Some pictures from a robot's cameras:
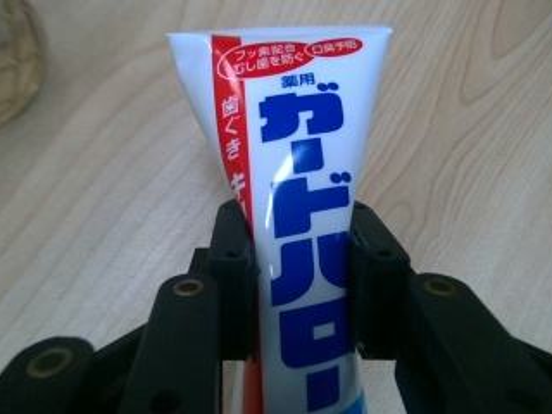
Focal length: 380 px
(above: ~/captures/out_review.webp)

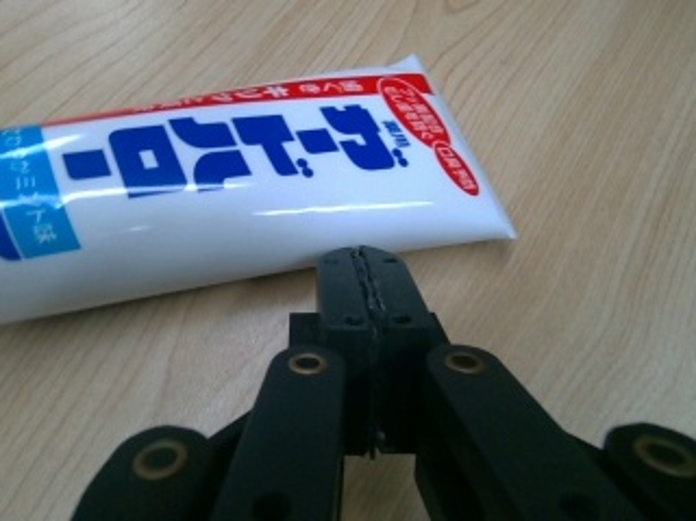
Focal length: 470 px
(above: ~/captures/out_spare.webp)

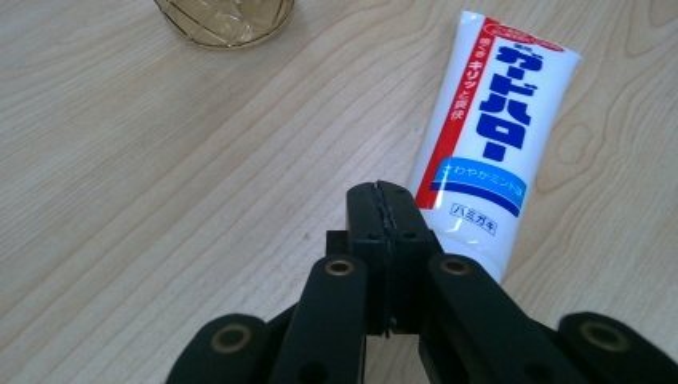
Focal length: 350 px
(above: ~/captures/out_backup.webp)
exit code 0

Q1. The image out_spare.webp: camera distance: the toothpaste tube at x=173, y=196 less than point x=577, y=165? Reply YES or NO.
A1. YES

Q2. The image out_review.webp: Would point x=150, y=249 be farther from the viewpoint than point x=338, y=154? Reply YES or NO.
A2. YES

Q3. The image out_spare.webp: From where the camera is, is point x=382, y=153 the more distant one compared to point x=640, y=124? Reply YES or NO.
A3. NO

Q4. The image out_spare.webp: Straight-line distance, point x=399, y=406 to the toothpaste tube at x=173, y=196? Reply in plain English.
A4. 6.2 centimeters or so.

